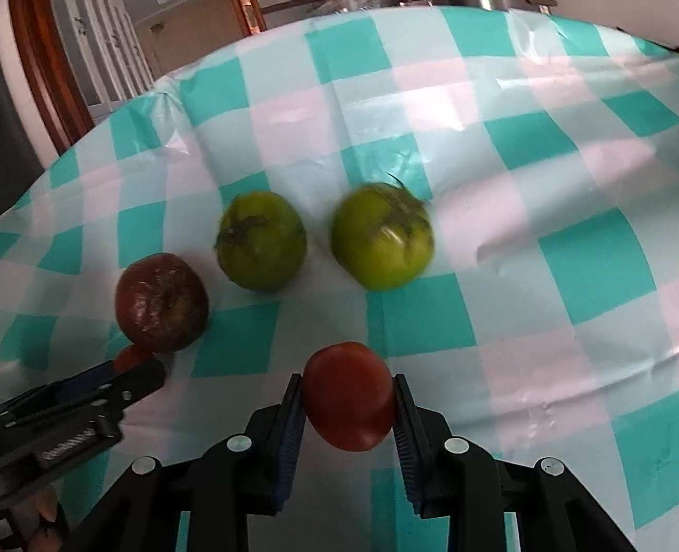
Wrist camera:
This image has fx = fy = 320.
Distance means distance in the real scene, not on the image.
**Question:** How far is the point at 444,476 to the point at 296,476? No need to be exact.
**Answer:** Somewhere around 0.08 m.

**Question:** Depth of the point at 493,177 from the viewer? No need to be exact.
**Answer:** Looks like 0.19 m.

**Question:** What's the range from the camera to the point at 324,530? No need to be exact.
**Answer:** Somewhere near 0.10 m.

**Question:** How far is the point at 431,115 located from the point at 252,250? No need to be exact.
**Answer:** My estimate is 0.16 m.

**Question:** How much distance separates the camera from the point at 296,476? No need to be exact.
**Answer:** Maybe 0.12 m.

